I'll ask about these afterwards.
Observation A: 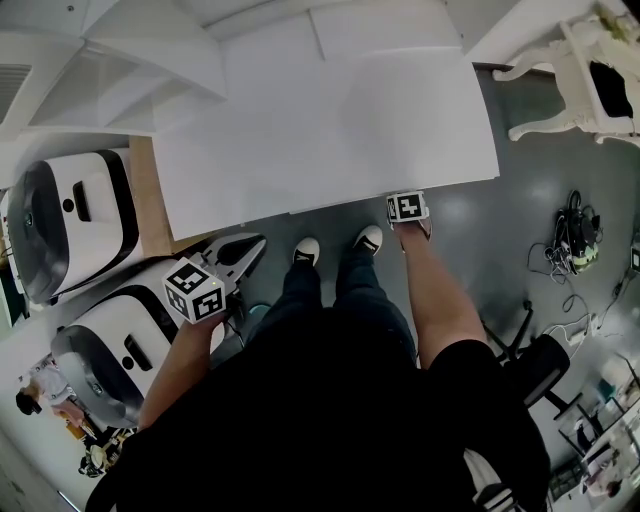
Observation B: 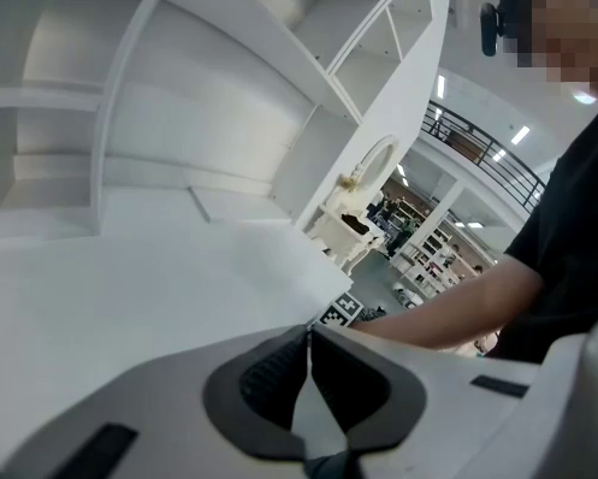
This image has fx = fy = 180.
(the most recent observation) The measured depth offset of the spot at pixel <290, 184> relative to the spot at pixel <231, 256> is thirty-five centimetres.
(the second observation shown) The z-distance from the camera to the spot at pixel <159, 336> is twenty-three centimetres.
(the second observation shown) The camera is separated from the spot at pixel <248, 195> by seventy-seven centimetres.
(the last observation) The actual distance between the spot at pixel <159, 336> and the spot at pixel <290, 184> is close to seventy-four centimetres.
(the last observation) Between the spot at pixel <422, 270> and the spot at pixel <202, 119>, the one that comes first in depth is the spot at pixel <202, 119>.
